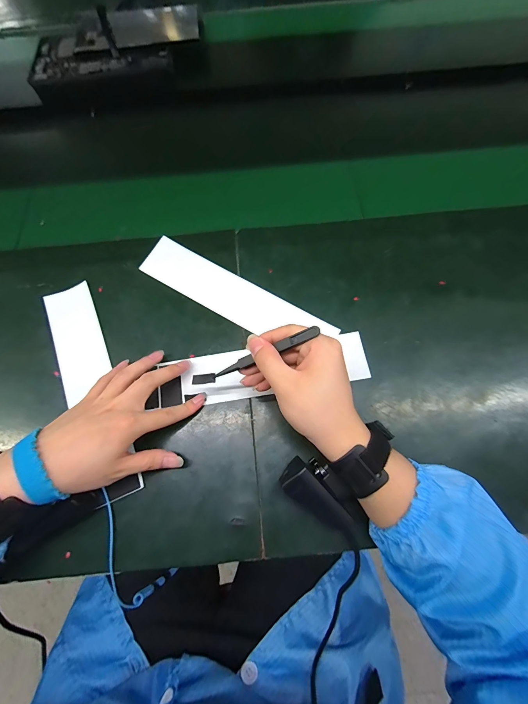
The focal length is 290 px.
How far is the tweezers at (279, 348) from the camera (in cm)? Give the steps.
Edges: (215, 376), (319, 329)
Real size across the line of sight: about 10.7 cm
Size in the image = sqrt((319 - 215)^2 + (376 - 329)^2) = 114 px
Distance = focal length * real size / size in the image = 290 * 10.7 / 114 = 27.2 cm
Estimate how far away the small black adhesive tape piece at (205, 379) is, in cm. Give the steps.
Edges: (192, 380), (216, 378)
Real size across the line of sight: about 2.4 cm
Size in the image = sqrt((216 - 192)^2 + (380 - 378)^2) = 24 px
Distance = focal length * real size / size in the image = 290 * 2.4 / 24 = 29.0 cm
